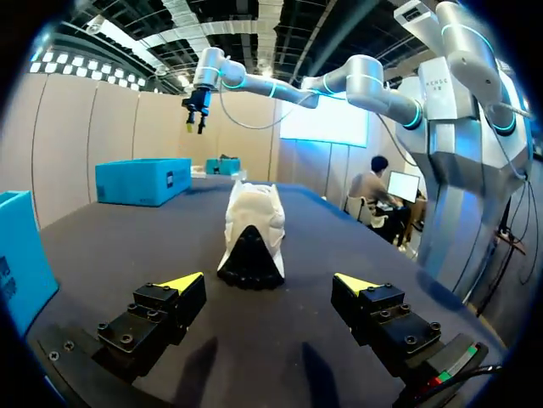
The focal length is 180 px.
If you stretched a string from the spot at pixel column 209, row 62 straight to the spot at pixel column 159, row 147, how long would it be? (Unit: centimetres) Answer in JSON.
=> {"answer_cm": 231}
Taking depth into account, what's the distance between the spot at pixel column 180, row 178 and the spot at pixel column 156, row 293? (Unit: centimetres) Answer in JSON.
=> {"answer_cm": 70}
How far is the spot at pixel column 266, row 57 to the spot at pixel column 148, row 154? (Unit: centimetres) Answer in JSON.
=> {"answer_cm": 410}
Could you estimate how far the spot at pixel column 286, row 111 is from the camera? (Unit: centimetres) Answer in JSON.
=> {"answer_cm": 202}
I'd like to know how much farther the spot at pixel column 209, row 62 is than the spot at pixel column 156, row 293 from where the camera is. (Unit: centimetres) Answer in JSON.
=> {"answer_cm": 44}
